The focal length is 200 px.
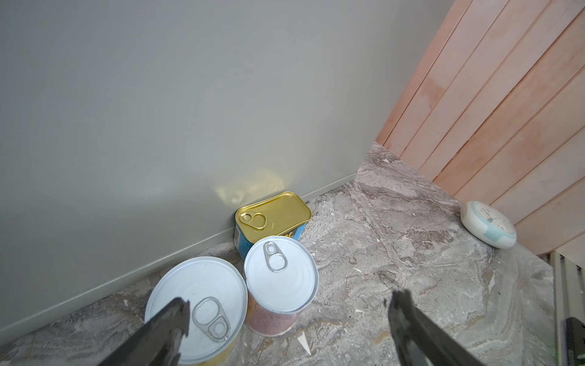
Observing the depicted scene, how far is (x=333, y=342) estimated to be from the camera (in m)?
0.226

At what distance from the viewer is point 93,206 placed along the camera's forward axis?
0.470 ft

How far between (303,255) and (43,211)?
0.200m

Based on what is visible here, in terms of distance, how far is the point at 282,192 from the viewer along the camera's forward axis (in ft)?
0.981

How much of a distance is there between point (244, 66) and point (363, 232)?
306mm

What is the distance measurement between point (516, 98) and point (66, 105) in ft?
2.501

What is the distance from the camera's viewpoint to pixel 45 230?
133 millimetres

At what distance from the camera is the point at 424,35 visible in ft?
0.915

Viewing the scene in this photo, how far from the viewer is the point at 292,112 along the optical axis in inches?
8.28

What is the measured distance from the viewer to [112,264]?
0.185 meters

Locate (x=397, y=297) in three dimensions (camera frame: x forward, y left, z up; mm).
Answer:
(88, -48, -44)

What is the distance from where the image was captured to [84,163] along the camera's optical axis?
0.125m

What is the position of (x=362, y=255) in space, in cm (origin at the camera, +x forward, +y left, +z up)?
(32.1, -11.9, -9.8)

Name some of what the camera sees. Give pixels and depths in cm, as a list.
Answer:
- yellow can [196, 304]: 16.5 cm
- pink can [280, 278]: 19.8 cm
- gold tin [272, 213]: 26.7 cm

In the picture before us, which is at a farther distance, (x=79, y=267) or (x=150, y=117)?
(x=79, y=267)

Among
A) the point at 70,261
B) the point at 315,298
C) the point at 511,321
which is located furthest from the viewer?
the point at 511,321

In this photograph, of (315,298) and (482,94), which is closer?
(315,298)

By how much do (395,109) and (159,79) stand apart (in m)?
0.723
